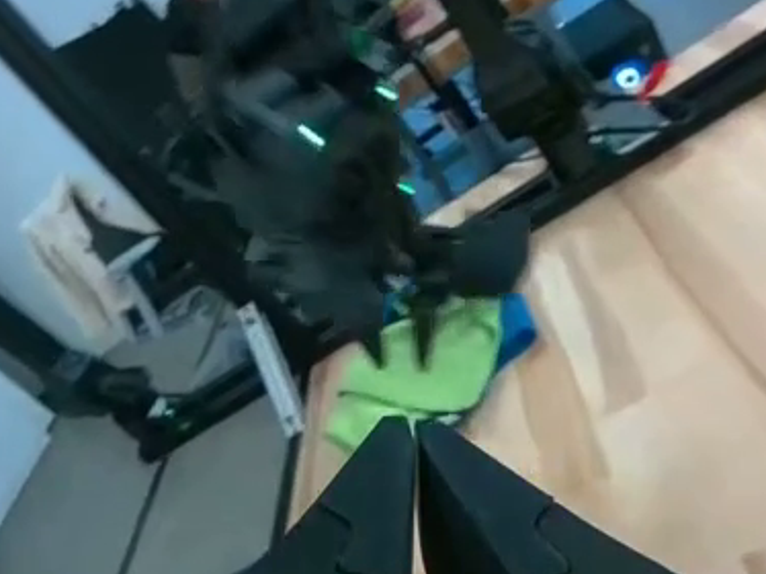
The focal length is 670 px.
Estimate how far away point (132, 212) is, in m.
3.079
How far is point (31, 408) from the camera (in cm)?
420.5
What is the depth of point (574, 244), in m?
0.615
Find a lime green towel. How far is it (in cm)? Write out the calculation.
Position in the image: (396, 388)
Edges: (338, 396), (499, 347)
Apparent size = sqrt((499 - 338)**2 + (396 - 347)**2) = 168 px
Physical size ~ 15.0 cm
Distance = focal length * physical size / apparent size = 670 * 15.0 / 168 = 59.8 cm
